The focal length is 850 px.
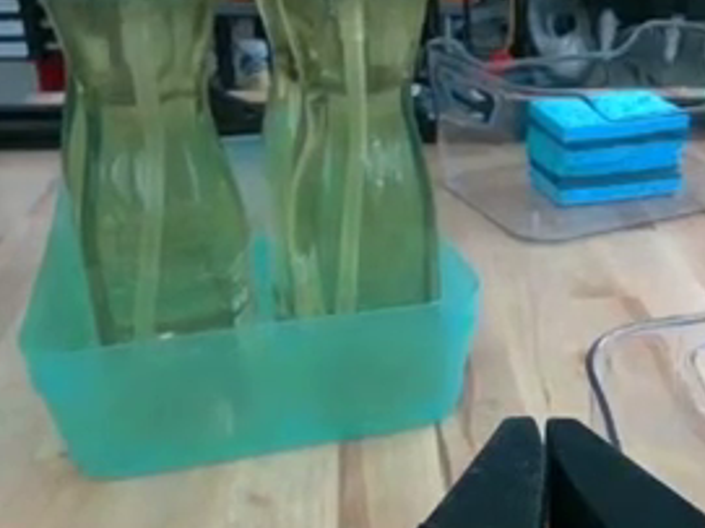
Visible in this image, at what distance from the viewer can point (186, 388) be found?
349 millimetres

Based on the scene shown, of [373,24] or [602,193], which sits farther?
[602,193]

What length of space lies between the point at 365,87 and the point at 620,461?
0.267 m

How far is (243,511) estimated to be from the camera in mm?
341

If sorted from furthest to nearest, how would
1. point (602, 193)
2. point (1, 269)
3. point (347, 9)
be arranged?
point (602, 193), point (1, 269), point (347, 9)

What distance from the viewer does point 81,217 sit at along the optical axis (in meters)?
0.367

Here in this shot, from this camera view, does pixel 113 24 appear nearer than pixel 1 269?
Yes

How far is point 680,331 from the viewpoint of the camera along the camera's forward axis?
0.442 metres

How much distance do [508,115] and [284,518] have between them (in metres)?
0.401

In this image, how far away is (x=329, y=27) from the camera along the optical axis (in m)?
0.326

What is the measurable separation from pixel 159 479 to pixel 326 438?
7.0 cm

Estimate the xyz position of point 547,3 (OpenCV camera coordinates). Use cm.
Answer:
(75.6, -100.0, 326.1)

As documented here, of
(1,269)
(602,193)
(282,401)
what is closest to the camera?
(282,401)

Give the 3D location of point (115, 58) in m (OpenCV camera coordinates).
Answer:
(-0.084, -0.074, 0.330)

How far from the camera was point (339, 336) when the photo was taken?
34.7cm

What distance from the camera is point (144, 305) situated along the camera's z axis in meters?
0.368

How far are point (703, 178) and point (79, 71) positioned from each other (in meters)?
0.493

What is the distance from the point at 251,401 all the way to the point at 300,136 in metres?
0.111

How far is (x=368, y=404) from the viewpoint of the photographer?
0.367 m

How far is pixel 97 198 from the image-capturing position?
0.360 m

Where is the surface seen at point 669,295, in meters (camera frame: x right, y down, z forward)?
(0.189, 0.018, 0.485)

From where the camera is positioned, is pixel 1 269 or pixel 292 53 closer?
pixel 292 53
